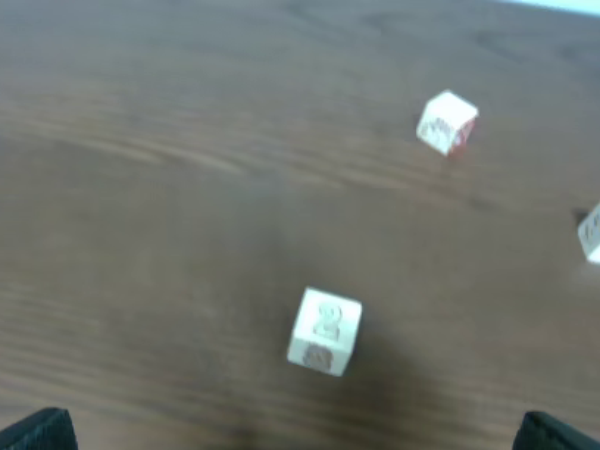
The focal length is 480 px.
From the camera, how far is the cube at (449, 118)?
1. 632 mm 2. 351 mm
2
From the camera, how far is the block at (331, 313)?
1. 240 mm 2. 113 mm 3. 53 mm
1
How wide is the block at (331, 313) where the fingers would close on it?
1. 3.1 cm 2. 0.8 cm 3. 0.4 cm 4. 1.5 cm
1
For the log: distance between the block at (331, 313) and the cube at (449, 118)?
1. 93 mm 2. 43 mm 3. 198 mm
3
